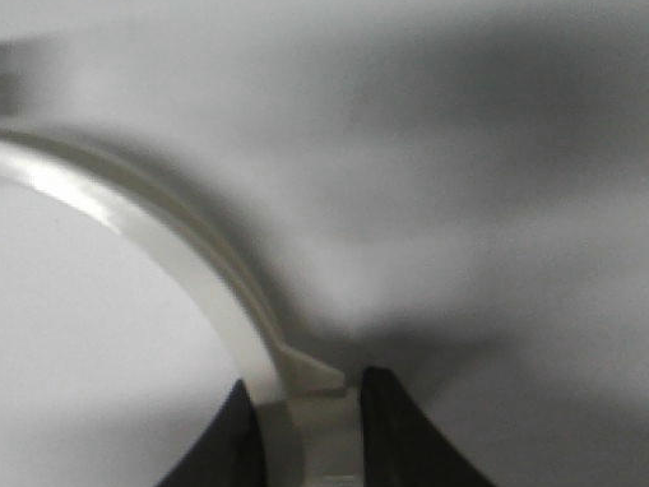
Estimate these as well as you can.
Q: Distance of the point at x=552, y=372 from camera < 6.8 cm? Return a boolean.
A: false
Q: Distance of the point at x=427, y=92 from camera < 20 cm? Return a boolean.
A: true
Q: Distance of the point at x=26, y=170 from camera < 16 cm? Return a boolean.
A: true
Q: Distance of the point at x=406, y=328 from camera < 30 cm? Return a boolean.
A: true
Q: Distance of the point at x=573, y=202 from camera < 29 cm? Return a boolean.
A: true
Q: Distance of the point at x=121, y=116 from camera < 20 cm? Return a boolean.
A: true
